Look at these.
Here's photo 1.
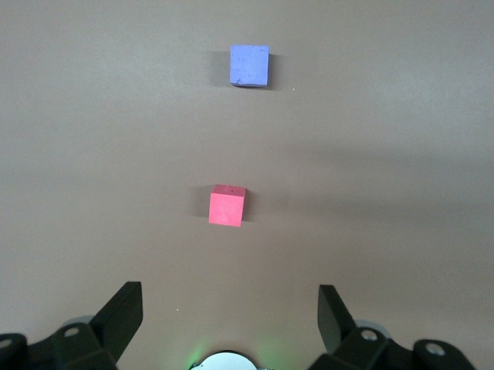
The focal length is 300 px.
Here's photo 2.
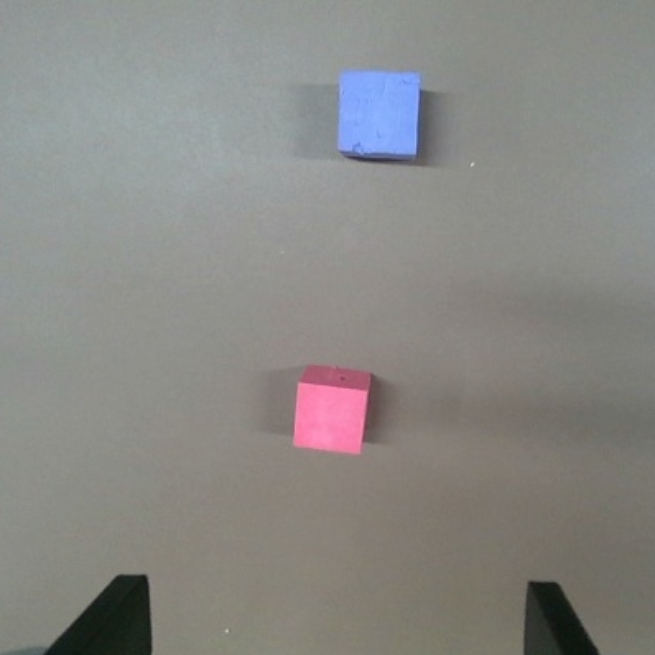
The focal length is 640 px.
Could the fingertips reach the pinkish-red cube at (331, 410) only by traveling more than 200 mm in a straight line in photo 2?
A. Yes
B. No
A
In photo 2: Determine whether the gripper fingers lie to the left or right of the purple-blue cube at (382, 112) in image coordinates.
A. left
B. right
A
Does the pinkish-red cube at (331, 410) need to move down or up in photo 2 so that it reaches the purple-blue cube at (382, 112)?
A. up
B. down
A
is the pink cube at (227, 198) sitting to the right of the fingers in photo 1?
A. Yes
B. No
B
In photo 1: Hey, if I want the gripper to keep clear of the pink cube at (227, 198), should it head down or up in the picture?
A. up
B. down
B
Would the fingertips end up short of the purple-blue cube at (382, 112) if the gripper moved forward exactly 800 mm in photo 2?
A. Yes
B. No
B
